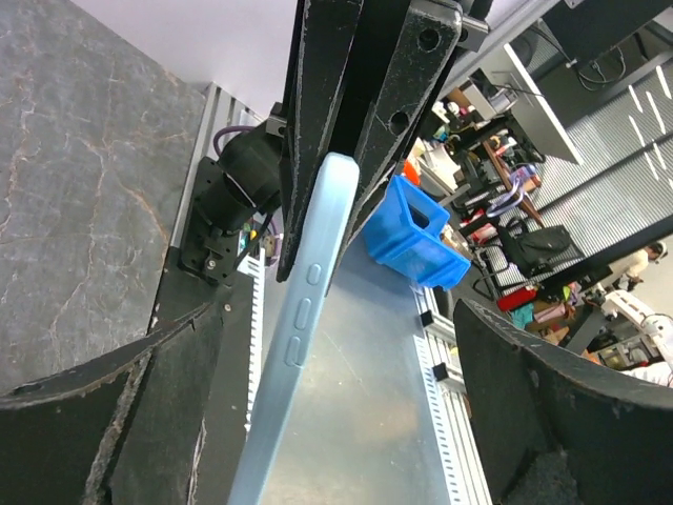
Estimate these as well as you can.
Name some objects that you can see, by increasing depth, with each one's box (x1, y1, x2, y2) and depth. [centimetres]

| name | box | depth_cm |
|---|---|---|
| blue plastic bin | [363, 176, 470, 289] | 74.8 |
| black backpack | [496, 225, 572, 279] | 371.9 |
| red bag | [496, 286, 536, 311] | 403.2 |

